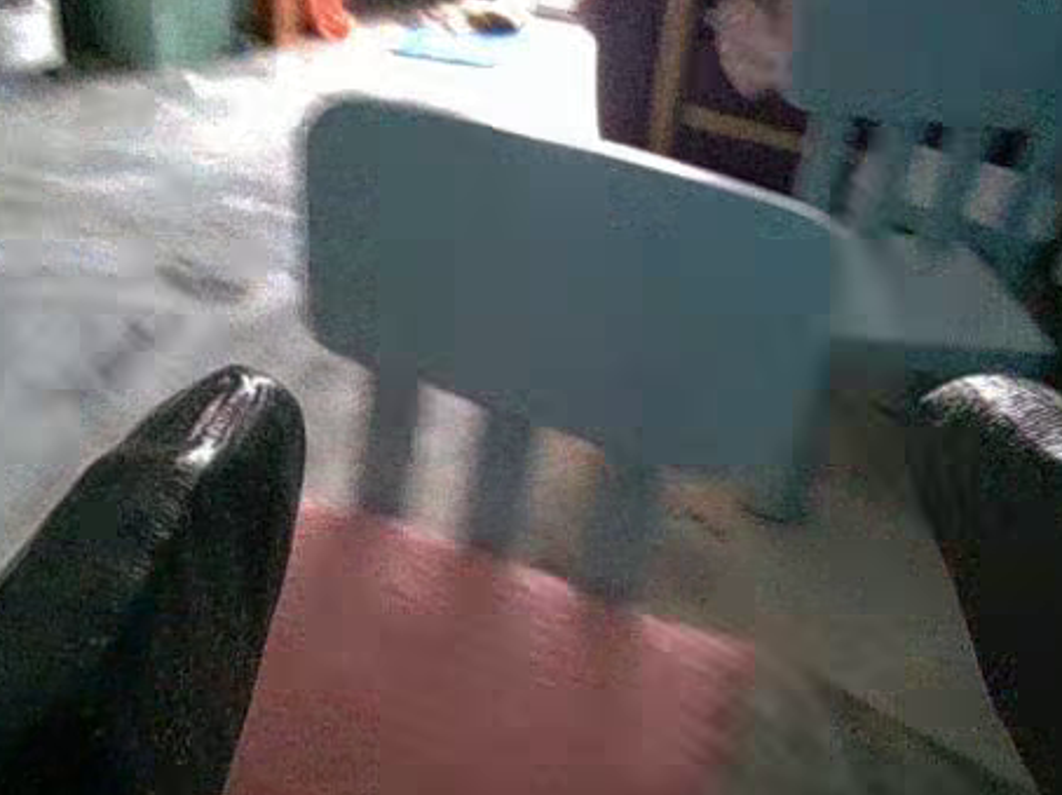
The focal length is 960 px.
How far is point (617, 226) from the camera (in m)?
0.596
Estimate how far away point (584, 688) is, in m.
0.602
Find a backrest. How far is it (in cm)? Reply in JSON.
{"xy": [589, 291], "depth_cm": 61.5}
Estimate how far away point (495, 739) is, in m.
0.564
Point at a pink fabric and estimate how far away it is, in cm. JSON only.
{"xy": [486, 739], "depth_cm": 56.4}
